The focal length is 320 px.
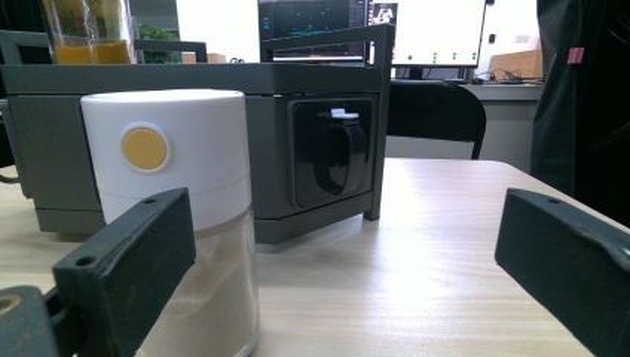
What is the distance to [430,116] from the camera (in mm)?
928

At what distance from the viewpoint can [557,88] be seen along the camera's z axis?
1198mm

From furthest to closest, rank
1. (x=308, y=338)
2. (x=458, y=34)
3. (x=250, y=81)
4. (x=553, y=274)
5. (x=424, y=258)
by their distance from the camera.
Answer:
1. (x=458, y=34)
2. (x=424, y=258)
3. (x=250, y=81)
4. (x=308, y=338)
5. (x=553, y=274)

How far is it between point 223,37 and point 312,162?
3916mm

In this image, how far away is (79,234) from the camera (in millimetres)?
269

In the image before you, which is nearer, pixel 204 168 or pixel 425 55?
pixel 204 168

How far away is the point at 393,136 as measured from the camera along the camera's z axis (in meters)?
1.01

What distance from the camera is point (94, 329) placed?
0.06 metres

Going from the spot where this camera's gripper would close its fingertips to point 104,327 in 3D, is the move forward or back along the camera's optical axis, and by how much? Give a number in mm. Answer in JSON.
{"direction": "back", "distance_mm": 56}

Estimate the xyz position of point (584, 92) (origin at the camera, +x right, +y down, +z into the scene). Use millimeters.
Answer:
(978, -309, 1162)

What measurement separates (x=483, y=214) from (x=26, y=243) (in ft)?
1.26

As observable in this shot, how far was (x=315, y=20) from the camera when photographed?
1863 mm

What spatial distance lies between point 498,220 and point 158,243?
0.950 ft

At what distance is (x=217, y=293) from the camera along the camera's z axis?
0.396 feet

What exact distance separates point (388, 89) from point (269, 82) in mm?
104

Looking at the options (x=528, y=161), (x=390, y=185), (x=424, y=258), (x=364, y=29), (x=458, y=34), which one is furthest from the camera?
(x=458, y=34)

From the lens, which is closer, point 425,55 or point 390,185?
point 390,185

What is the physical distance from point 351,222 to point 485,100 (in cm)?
150.1

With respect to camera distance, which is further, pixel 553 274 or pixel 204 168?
pixel 204 168

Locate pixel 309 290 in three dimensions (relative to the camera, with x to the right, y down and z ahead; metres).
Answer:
(-0.003, 0.066, 0.188)

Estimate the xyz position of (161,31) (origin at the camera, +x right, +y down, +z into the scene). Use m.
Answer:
(-1.666, -1.589, 3.491)

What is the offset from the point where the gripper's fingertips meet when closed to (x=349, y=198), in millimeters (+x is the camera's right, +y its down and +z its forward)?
(19, 9, 143)

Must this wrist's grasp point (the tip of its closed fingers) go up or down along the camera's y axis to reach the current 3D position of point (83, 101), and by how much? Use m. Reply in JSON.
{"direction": "up", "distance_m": 0.030}

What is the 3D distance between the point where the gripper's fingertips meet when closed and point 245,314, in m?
0.07

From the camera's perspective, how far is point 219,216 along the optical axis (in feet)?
0.36

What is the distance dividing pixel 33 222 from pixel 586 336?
1.258 feet

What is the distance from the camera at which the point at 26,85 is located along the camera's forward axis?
0.21 metres
